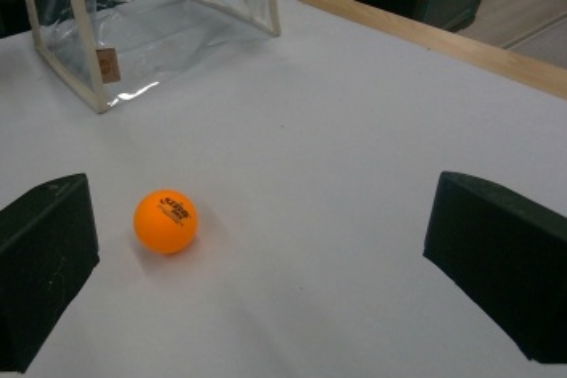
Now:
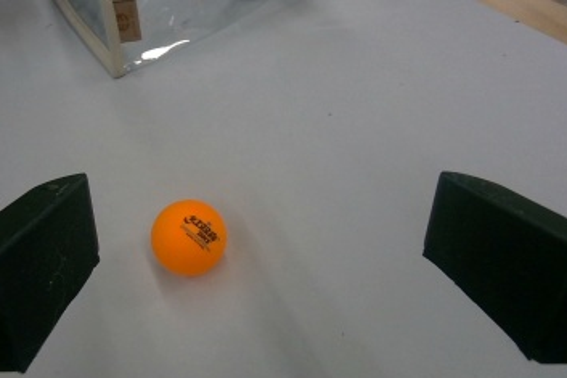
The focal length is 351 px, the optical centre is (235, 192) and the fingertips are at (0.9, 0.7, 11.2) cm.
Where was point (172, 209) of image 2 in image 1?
[150, 196]
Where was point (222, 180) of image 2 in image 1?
[194, 183]
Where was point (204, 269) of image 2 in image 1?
[180, 245]
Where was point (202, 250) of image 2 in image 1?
[176, 224]
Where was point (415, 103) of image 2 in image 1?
[355, 115]
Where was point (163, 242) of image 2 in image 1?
[143, 221]
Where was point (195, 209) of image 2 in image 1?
[169, 194]
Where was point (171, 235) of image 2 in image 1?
[149, 215]
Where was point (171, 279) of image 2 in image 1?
[152, 260]
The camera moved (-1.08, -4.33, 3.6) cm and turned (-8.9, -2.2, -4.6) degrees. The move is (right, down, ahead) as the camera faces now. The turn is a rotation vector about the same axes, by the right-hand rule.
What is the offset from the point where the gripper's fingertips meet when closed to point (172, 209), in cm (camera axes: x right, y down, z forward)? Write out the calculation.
Same point in image 1: (150, 196)
Lens distortion: small
With the camera's turn undone = (150, 196) rotated by (8.9, 2.2, 4.6) degrees = (165, 135)
Parallax in y = 135 - 209 = -74 px
Pixels from centre = 135 - 192 = -57 px
Depth = (focal length * move down - pixels from centre * move ahead) / parallax = (351 * (-4.33) - (-57) * 3.6) / (-74) = (-1519.83 - (-205.2)) / (-74) = -1314.63 / (-74) = 17.8 cm
Right of the camera = (x - centre x) * depth / focal length = (172 - 235) * 17.8 / 351 = -3.2 cm
Down from the camera = (y - centre y) * depth / focal length = (209 - 192) * 17.8 / 351 = 0.9 cm
From the fingertips = (right, down, depth) - fingertips = (-3.2, 0.9, 17.8) - (0.9, 0.7, 11.2) = (-4.1, 0.2, 6.6) cm
Between the fingers? no
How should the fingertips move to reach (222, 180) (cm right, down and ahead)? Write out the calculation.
Same point in image 1: (194, 183)
Lens distortion: small
With the camera's turn undone = (194, 183) rotated by (8.9, 2.2, 4.6) degrees = (210, 125)
Parallax in y = 125 - 180 = -55 px
Pixels from centre = 125 - 192 = -67 px
Depth = (focal length * move down - pixels from centre * move ahead) / parallax = (351 * (-4.33) - (-67) * 3.6) / (-55) = (-1519.83 - (-241.2)) / (-55) = -1278.63 / (-55) = 23.2 cm
Right of the camera = (x - centre x) * depth / focal length = (222 - 235) * 23.2 / 351 = -0.9 cm
Down from the camera = (y - centre y) * depth / focal length = (180 - 192) * 23.2 / 351 = -0.8 cm
From the fingertips = (right, down, depth) - fingertips = (-0.9, -0.8, 23.2) - (0.9, 0.7, 11.2) = (-1.8, -1.5, 12.0) cm
Between the fingers? no
